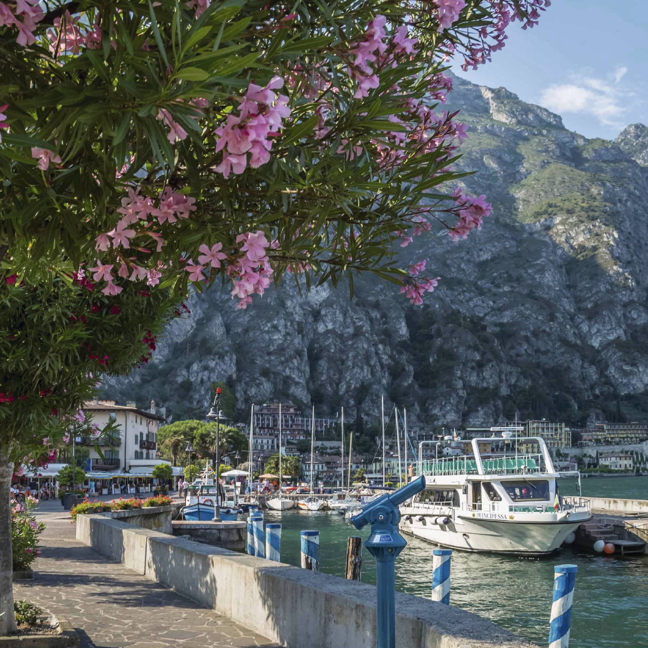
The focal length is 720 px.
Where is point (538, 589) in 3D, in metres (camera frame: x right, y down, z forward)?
(6.45, 8.00, 21.72)

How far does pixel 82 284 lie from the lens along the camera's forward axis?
5.44 meters

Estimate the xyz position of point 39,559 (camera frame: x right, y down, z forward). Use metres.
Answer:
(-4.92, 4.07, 12.48)

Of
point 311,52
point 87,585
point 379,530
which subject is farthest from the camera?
point 87,585

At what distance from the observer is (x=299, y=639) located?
207 inches

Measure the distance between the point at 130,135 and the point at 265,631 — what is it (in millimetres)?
4673

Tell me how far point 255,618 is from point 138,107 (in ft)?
16.9

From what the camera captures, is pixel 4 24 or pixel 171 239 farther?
pixel 171 239

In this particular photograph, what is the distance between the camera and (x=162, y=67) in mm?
1791

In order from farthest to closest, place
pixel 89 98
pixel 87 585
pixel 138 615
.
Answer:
pixel 87 585 → pixel 138 615 → pixel 89 98

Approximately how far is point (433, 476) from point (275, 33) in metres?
32.7

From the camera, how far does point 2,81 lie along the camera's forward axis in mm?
2068

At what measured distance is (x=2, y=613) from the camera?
19.0 feet

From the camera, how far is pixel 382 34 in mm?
2424

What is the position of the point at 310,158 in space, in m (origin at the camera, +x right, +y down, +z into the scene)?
(-0.05, -0.59, 2.53)

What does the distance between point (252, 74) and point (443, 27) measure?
1182 millimetres

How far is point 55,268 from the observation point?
336 centimetres

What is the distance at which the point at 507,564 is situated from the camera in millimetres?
26701

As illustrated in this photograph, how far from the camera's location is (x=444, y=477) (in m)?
32.4

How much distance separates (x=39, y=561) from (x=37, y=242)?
11.1 meters

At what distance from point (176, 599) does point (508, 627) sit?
1135 centimetres
